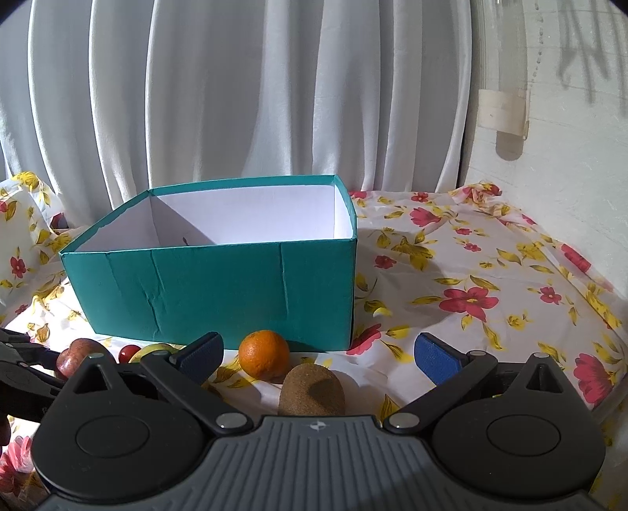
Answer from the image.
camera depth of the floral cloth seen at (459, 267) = 0.378 m.
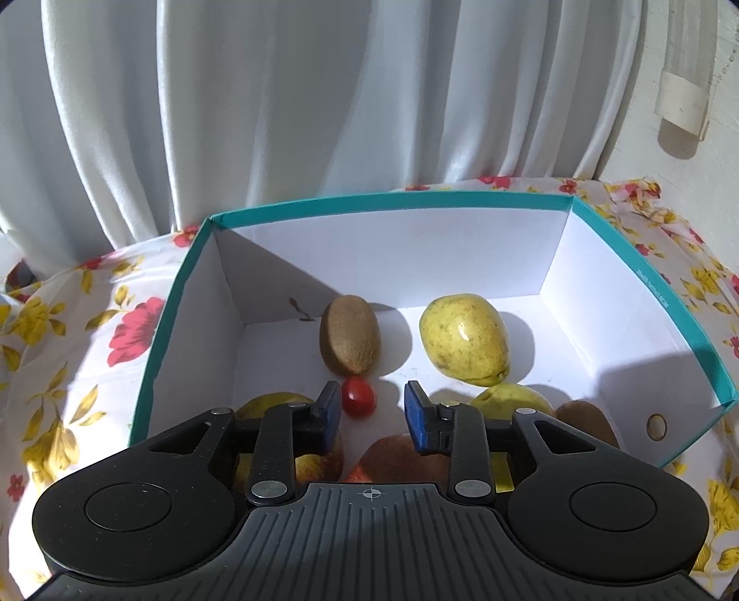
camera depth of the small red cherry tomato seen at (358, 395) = 0.207 m.
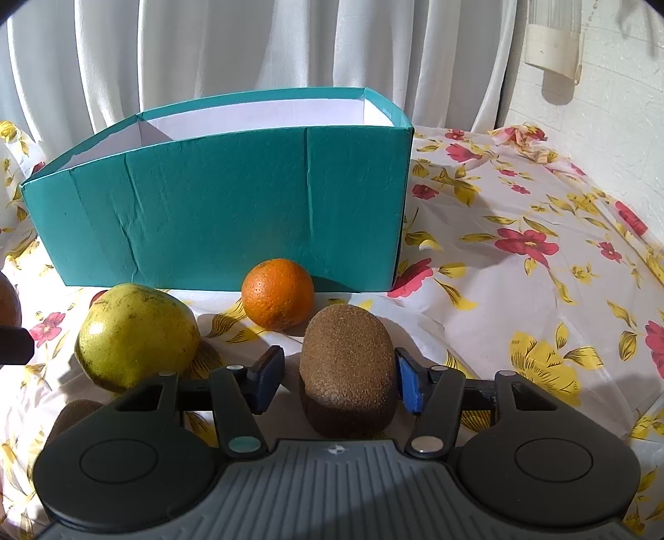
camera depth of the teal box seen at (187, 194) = 0.151 m.
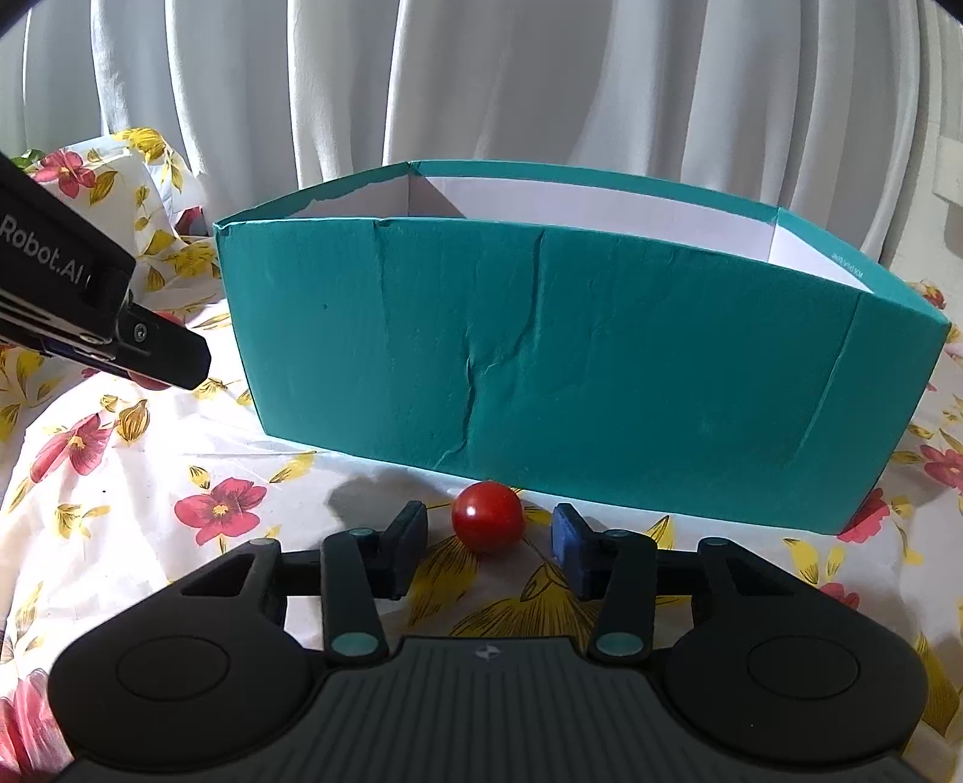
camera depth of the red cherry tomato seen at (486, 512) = 0.142 m.
